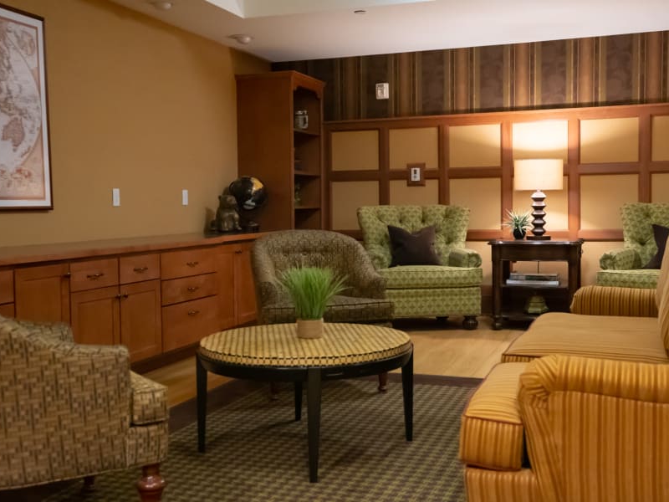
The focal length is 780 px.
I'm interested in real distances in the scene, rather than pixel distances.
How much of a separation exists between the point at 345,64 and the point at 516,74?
1501mm

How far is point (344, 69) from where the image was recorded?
22.6 ft

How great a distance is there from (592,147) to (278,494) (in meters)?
4.48

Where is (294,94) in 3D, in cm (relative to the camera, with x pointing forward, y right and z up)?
(668, -34, 135)

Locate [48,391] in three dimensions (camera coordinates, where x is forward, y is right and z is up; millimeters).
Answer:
(2004, -736, -361)

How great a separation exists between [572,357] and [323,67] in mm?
5428

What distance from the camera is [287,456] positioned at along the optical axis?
2.92 meters

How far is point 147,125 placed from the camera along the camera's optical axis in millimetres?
5112

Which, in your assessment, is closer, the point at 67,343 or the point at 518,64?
the point at 67,343

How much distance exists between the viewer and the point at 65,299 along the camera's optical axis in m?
3.67

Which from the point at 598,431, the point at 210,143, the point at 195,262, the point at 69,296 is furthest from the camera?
the point at 210,143

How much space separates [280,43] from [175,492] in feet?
13.8

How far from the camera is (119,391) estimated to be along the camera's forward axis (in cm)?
209

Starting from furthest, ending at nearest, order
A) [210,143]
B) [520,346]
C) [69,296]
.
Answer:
[210,143] → [69,296] → [520,346]

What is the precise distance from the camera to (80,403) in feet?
6.69

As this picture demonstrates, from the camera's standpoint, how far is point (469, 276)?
5659 mm

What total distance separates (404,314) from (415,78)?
7.23ft

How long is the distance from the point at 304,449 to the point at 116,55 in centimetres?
293

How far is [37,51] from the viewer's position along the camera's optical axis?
409 cm

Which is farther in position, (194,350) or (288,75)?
(288,75)

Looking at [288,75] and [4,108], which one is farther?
[288,75]

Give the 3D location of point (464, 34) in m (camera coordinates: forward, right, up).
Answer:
(5.80, 0.97, 1.62)

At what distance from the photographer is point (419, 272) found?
18.6ft
